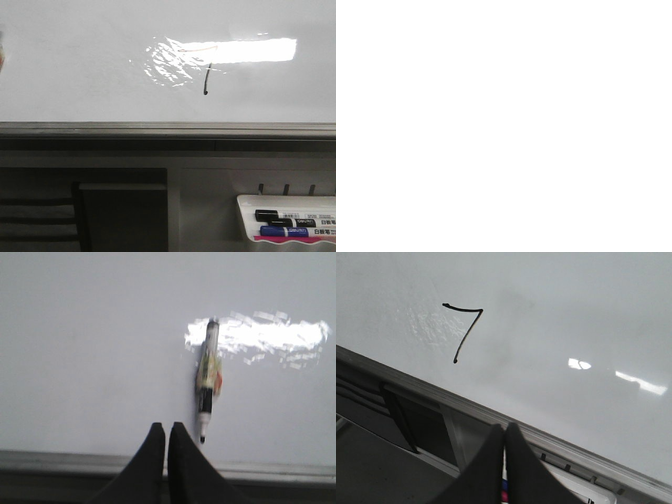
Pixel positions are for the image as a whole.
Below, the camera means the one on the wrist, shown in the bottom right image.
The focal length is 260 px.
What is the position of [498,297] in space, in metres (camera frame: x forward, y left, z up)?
(0.296, 0.009, 0.087)

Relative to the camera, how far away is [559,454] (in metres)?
0.283

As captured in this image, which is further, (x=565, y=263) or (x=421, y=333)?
(x=421, y=333)

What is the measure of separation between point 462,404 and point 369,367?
0.515ft

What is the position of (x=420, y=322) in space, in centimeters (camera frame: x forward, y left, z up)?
(34.0, 11.3, 6.7)

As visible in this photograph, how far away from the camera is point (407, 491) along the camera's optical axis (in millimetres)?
1043

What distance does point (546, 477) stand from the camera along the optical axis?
7.2cm

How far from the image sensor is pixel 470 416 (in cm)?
32.1

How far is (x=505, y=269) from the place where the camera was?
289 mm

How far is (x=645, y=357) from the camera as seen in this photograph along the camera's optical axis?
9.81 inches

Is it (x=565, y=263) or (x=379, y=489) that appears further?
(x=379, y=489)

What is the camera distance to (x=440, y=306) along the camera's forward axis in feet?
1.071

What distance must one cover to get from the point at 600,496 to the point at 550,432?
0.177 metres

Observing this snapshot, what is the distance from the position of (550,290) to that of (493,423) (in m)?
0.165

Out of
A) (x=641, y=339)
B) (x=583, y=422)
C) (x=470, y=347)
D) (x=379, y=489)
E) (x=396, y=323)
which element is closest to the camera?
(x=641, y=339)

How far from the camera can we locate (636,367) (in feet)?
0.830

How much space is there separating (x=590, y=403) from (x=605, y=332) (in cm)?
7.5
